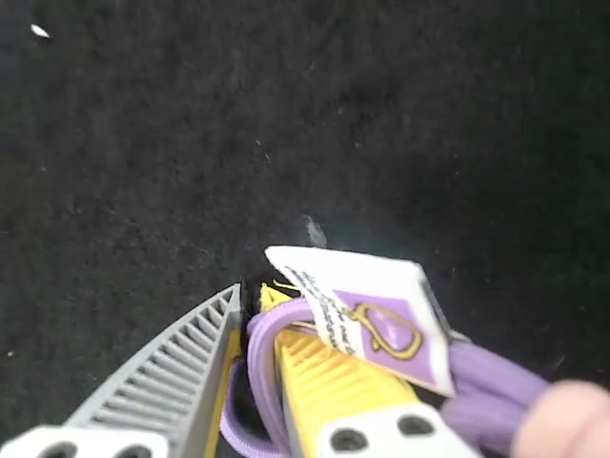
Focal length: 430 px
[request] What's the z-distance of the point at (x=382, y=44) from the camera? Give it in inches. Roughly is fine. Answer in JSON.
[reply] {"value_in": 5}
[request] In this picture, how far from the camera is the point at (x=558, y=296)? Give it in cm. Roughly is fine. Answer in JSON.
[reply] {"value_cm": 13}
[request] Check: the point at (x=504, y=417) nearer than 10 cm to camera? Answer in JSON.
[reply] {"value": true}
